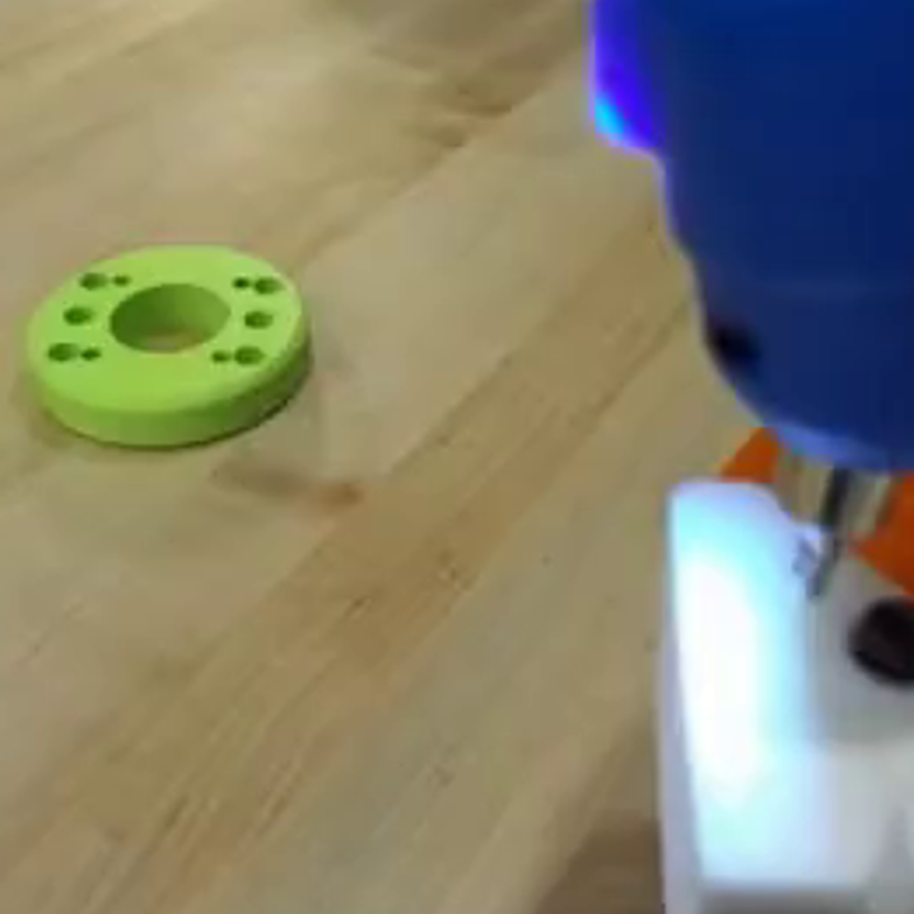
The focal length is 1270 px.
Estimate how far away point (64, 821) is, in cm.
30.4
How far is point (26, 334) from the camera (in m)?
0.41
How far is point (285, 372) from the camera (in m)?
0.42
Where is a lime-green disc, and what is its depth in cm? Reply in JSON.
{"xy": [169, 341], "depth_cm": 44.1}
